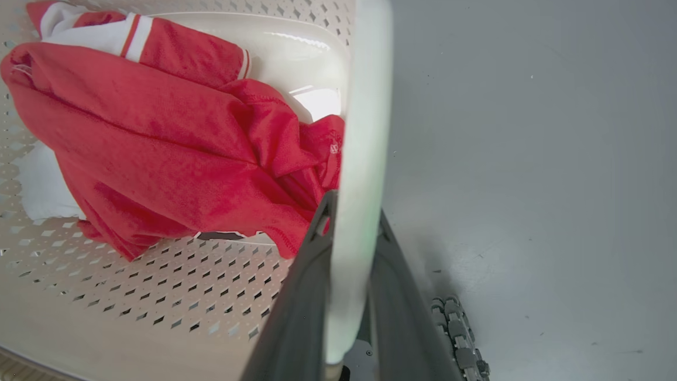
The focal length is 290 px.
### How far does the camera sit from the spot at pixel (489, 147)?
40.5 cm

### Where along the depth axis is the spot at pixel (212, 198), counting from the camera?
19.6 cm

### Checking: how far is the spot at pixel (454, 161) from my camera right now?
41.8 cm

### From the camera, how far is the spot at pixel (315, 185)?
21.7 cm

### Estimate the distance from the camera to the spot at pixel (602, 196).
38.5 cm

